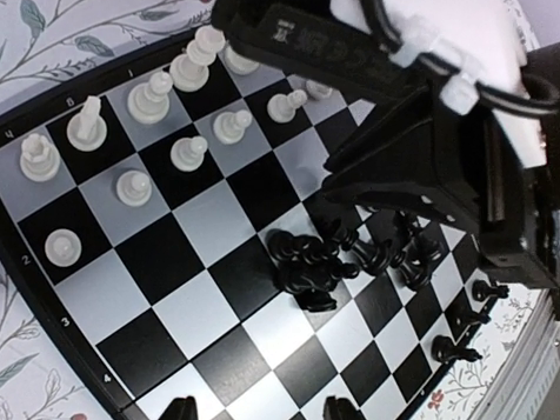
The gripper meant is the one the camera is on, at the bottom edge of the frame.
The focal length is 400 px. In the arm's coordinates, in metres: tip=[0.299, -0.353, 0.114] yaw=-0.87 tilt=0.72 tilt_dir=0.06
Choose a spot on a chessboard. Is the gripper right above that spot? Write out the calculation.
Chessboard: pixel (167, 308)
Spot straight below the gripper: (169, 345)
Error right in the image: about -0.001 m
Error up in the image: about 0.018 m
Image right, in the arm's axes = (cos(yaw), sin(yaw)) = (cos(-0.87), sin(-0.87)) = (0.645, -0.764)
Image up, in the arm's axes = (-sin(yaw), cos(yaw)) = (0.764, 0.645)
Move = error right * image right + error up * image up = -0.001 * (0.645, -0.764) + 0.018 * (0.764, 0.645) = (0.013, 0.012) m
Goal = tip + move = (0.299, -0.353) + (0.013, 0.012) = (0.312, -0.341) m
Length of the move = sqrt(0.013^2 + 0.012^2) = 0.018 m
Lined up (within 0.02 m)? 0.018 < 0.02, so yes
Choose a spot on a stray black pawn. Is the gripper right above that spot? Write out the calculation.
Stray black pawn: pixel (445, 352)
Spot straight below the gripper: (169, 345)
Error right in the image: about 0.188 m
Error up in the image: about -0.029 m
Image right, in the arm's axes = (cos(yaw), sin(yaw)) = (cos(-0.87), sin(-0.87)) = (0.645, -0.764)
Image up, in the arm's axes = (-sin(yaw), cos(yaw)) = (0.764, 0.645)
Move = error right * image right + error up * image up = 0.188 * (0.645, -0.764) + (-0.029) * (0.764, 0.645) = (0.099, -0.162) m
Goal = tip + move = (0.299, -0.353) + (0.099, -0.162) = (0.398, -0.515) m
Length of the move = sqrt(0.099^2 + (-0.162)^2) = 0.190 m
Lined up (within 0.02 m)? 0.190 >= 0.02, so no
